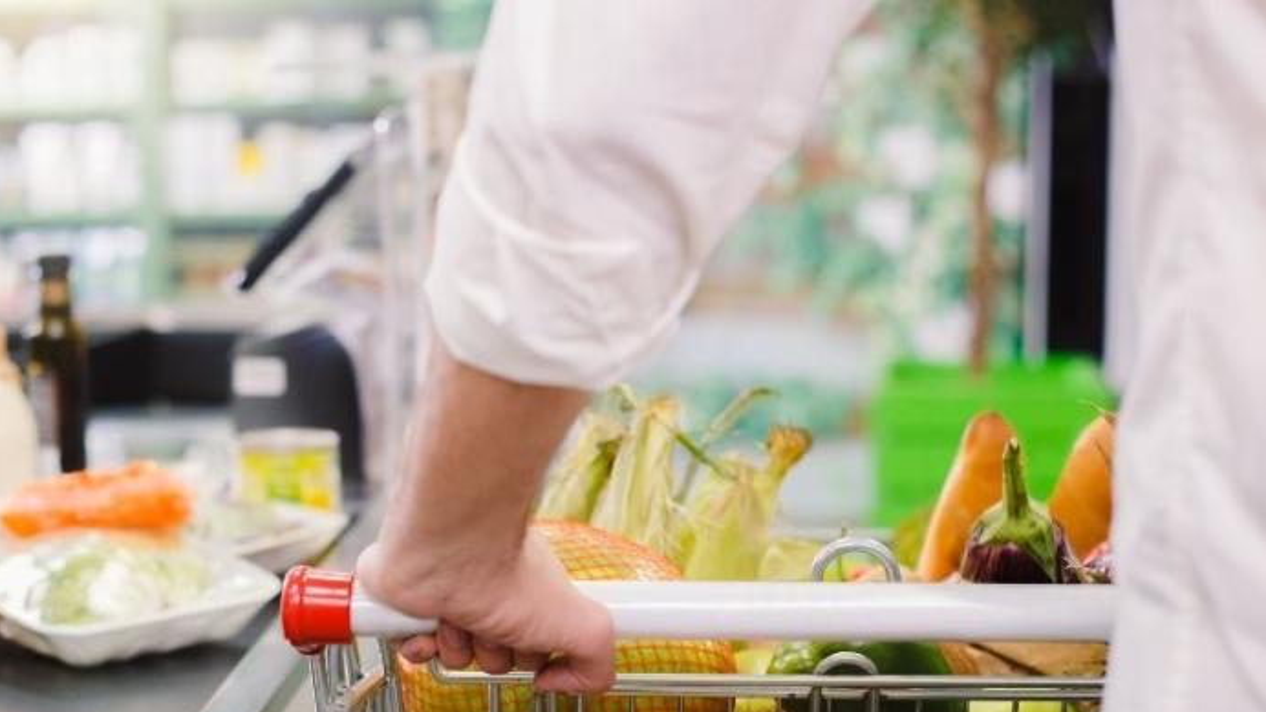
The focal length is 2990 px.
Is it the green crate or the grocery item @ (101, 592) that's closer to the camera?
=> The grocery item.
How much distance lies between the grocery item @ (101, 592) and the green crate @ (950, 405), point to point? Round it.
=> 2.6 m.
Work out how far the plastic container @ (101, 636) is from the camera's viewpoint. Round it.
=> 1.9 m.
